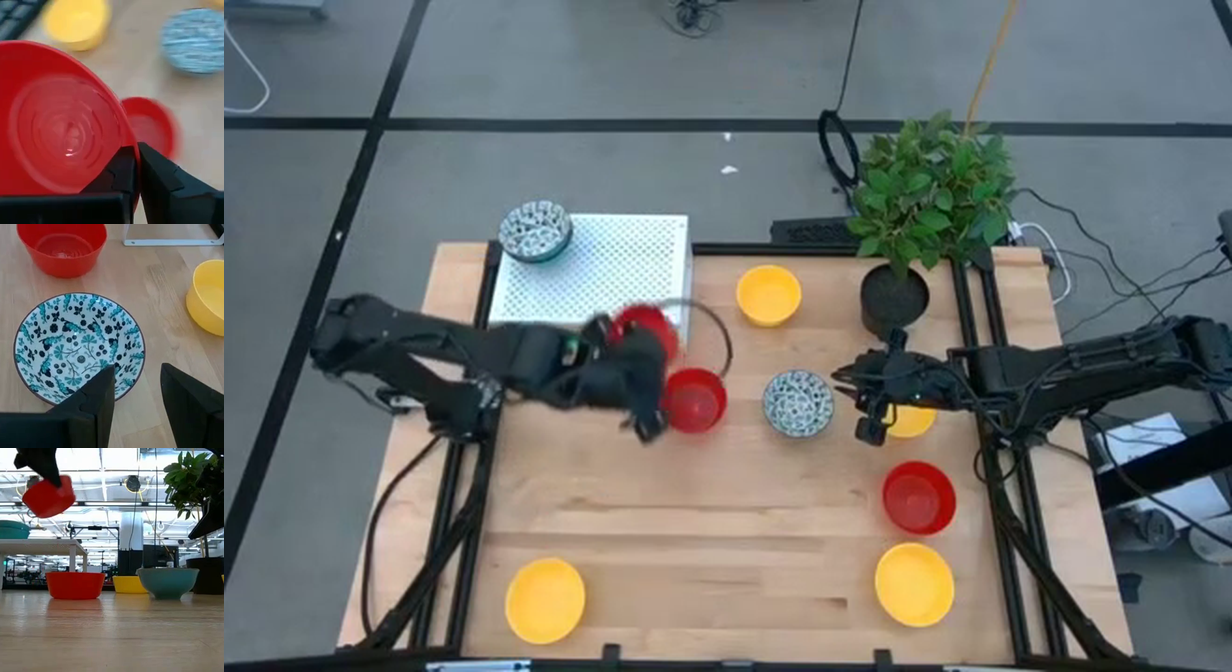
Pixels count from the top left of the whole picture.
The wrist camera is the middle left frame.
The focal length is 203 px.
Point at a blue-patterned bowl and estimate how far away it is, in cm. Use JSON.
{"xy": [79, 348], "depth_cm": 23.4}
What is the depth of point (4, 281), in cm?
27.0
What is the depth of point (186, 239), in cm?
38.8
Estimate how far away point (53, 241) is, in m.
0.321
